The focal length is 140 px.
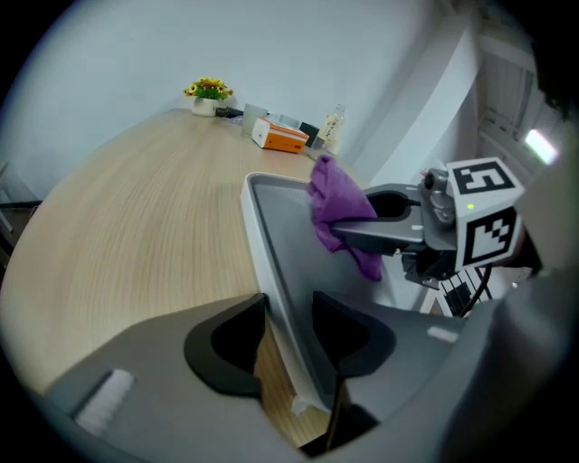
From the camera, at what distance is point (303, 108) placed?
650mm

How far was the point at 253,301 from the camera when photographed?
0.269 ft

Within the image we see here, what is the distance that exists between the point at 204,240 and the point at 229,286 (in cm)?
5.0

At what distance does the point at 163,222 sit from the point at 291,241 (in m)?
0.14

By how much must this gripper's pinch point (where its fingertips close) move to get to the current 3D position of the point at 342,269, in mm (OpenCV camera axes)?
(55, -7, 44)

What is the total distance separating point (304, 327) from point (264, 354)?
0.04 m

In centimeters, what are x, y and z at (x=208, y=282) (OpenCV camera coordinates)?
(-6.5, 4.1, 9.5)

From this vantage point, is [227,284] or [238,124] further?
[238,124]

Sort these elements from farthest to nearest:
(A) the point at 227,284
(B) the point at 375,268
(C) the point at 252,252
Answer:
(B) the point at 375,268
(C) the point at 252,252
(A) the point at 227,284

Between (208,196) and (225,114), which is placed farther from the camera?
(225,114)

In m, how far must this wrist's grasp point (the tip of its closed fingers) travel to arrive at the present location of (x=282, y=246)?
0.05

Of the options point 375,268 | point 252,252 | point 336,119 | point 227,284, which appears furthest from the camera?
point 336,119

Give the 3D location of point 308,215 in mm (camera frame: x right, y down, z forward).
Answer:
(28, -22, 198)

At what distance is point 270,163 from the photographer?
29.9 cm

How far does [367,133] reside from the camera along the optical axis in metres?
0.88

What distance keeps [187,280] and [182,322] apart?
0.06 meters

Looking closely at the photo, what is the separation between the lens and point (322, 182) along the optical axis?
13.8 centimetres

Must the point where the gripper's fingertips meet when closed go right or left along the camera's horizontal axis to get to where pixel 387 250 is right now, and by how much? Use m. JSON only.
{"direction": "right", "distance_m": 0.092}

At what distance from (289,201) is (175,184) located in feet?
0.52

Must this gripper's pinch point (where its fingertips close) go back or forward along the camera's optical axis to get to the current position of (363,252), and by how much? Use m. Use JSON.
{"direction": "forward", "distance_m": 0.040}

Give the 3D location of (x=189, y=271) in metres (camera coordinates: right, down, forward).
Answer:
(-0.081, 0.033, 0.094)

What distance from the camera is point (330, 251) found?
163 mm

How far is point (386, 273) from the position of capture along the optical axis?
18.7 centimetres

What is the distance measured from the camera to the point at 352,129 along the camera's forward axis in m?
0.83

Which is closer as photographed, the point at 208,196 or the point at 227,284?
the point at 227,284

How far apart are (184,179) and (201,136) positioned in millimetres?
224

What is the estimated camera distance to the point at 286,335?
0.249ft
